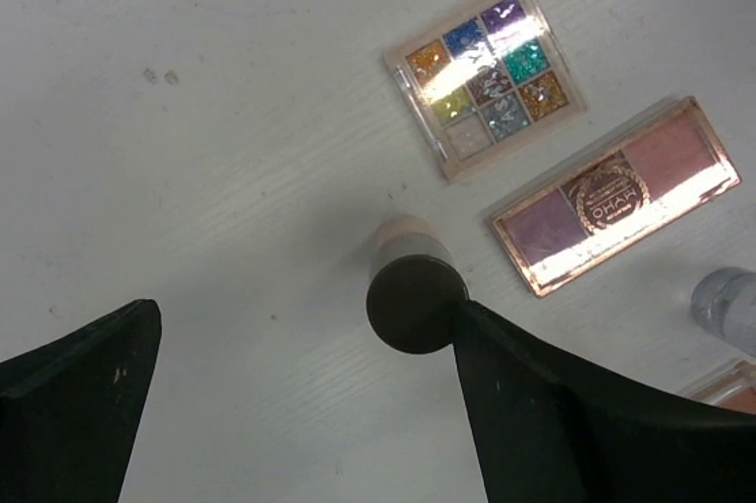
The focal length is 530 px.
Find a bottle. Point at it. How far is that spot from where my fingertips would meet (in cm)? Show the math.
Where the fingertips would meet: at (303, 311), depth ≈ 14.9 cm
Bottle: at (724, 297), depth ≈ 23.7 cm
Forward = object depth - fingertip depth = 23.7 - 14.9 = 8.8 cm
Right of the fingertips ≈ 18.7 cm
Down from the fingertips ≈ 0.3 cm
Straight-line distance = √(forward² + right² + down²) = √(8.8² + 18.7² + 0.3²) = 20.7 cm
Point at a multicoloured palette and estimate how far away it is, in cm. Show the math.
Position in the image: (486, 82)
Edge pixels: (416, 113), (553, 41)
Span in pixels = √((553 - 416)² + (113 - 41)²) = 155 px
True span ≈ 7.0 cm
Depth = focal length × true span / span in pixels = 530 × 7.0 / 155 = 23.9 cm
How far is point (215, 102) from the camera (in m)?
0.265
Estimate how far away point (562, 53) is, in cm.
24.3
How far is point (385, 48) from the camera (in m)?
0.252
